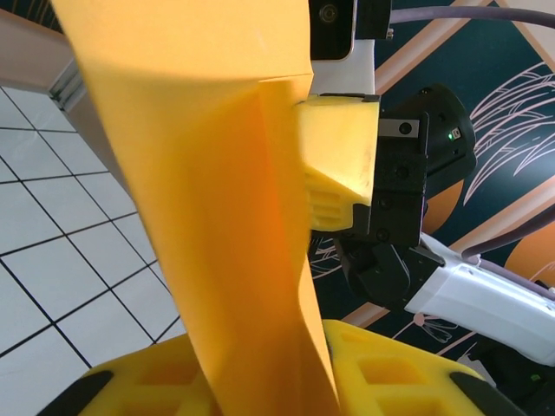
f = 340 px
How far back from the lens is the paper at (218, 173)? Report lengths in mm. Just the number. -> 52
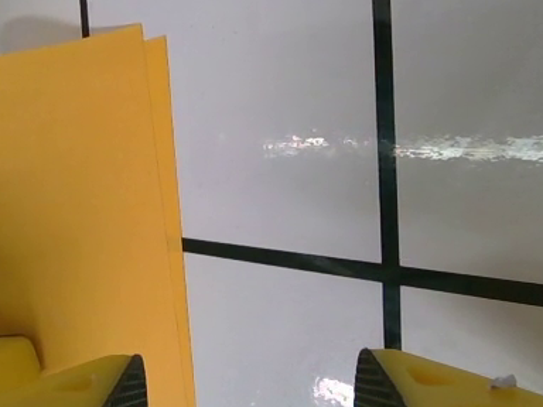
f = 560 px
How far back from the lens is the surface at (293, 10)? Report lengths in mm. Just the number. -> 121
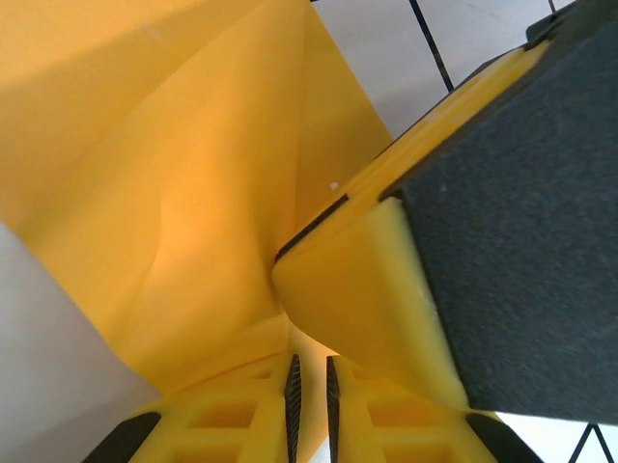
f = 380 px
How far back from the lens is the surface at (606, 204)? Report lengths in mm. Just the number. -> 45
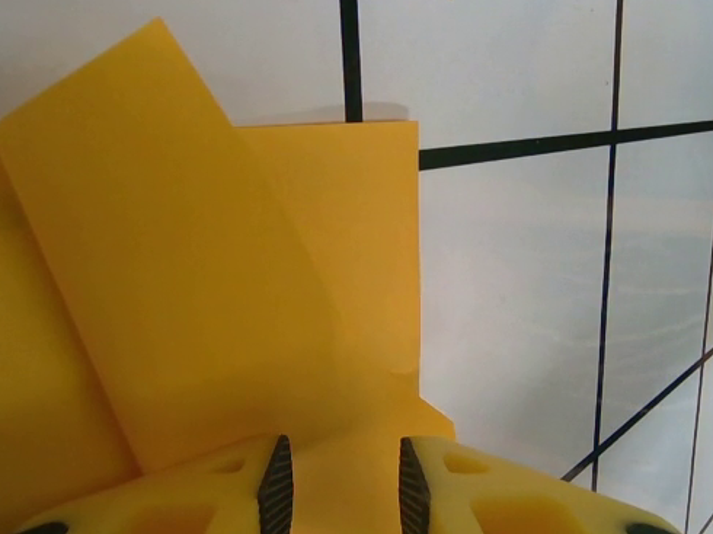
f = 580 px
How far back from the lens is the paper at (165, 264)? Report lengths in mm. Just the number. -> 74
